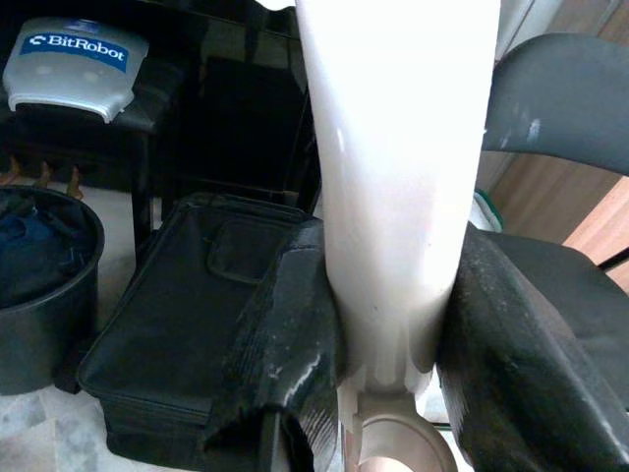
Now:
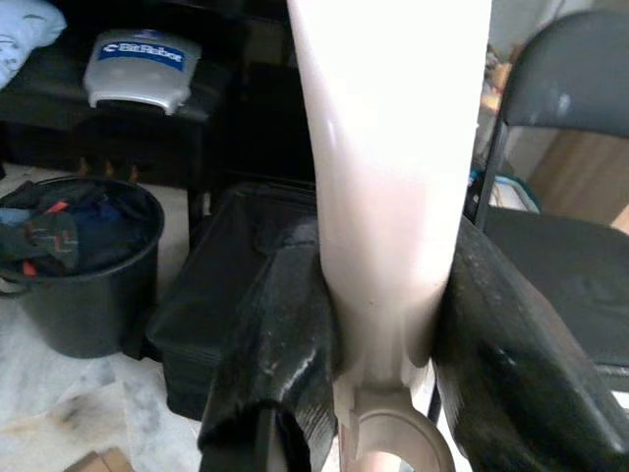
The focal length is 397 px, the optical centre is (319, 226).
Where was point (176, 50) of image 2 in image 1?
[117, 47]
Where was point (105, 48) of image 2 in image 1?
[31, 40]
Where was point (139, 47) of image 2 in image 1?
[72, 41]
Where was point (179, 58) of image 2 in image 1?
[121, 56]
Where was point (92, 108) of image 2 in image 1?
[12, 111]
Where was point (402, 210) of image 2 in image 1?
moved
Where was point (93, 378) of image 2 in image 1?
[19, 417]
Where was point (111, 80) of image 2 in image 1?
[36, 79]
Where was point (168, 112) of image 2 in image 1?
[107, 120]
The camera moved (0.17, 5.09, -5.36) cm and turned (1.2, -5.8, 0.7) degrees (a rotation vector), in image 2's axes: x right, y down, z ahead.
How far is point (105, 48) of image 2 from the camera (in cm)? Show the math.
Match in image 1: (31, 40)
Lens distortion: small
With the camera's turn undone = (31, 40) rotated by (-1.2, 5.8, -0.7) degrees = (89, 65)
Disparity in y = 65 − 48 = 17 px
Pixels from centre = 65 − 226 = -161 px
Depth = (focal length × move down − pixels from centre × move ahead) / disparity = (397 × 5.09 − (-161) × (-5.36)) / 17 = (2020.73 − 862.96) / 17 = 1157.77 / 17 = 68.1 cm
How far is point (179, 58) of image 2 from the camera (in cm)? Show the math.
Match in image 1: (121, 56)
Lens distortion: small
With the camera's turn undone = (121, 56) rotated by (-1.2, 5.8, -0.7) degrees = (168, 75)
Disparity in y = 75 − 58 = 17 px
Pixels from centre = 75 − 226 = -151 px
Depth = (focal length × move down − pixels from centre × move ahead) / disparity = (397 × 5.09 − (-151) × (-5.36)) / 17 = (2020.73 − 809.36) / 17 = 1211.37 / 17 = 71.3 cm
